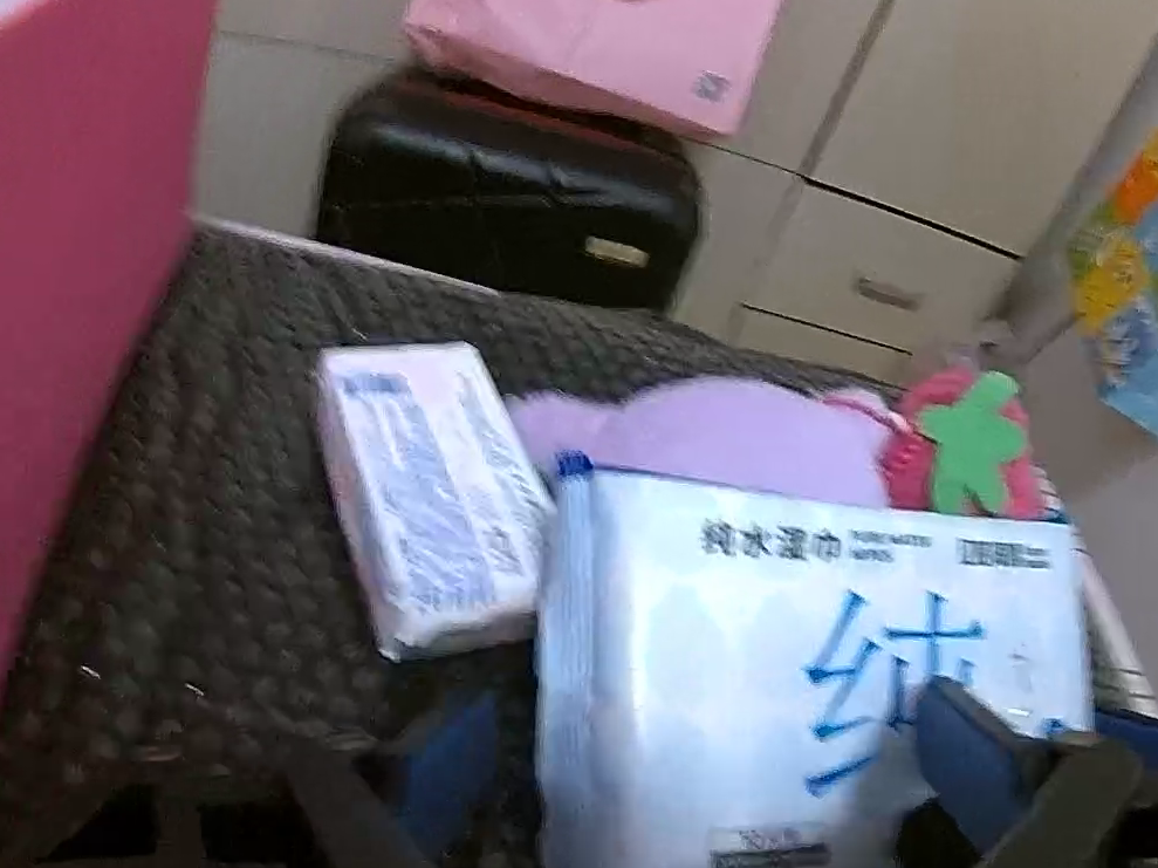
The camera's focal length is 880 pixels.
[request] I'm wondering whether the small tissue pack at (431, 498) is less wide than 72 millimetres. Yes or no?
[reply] yes
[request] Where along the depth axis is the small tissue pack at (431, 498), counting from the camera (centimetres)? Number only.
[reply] 17.0
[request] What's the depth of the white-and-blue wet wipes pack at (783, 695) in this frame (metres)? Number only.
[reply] 0.149
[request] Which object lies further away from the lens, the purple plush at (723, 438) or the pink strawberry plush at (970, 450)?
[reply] pink strawberry plush
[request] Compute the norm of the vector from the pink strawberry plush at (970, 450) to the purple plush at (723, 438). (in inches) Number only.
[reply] 2.9
